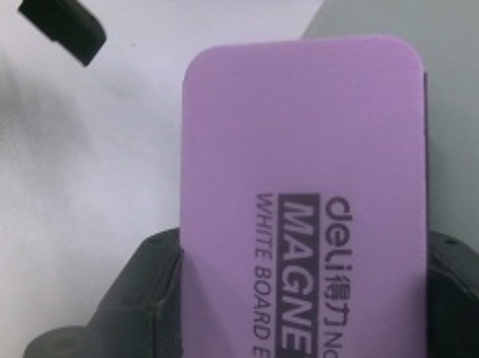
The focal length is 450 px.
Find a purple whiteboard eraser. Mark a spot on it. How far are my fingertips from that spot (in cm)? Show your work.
Where the fingertips would meet: pixel (292, 260), depth ≈ 11.2 cm
Purple whiteboard eraser: pixel (303, 219), depth ≈ 8.3 cm
Forward = object depth - fingertip depth = 8.3 - 11.2 = -2.9 cm
Right of the fingertips ≈ 0.0 cm
Down from the fingertips ≈ -0.9 cm
Straight-line distance = √(forward² + right² + down²) = √((-2.9)² + 0.0² + (-0.9)²) = 3.0 cm
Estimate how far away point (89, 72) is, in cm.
29.1
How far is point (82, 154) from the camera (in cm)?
24.0
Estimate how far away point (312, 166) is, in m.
0.08
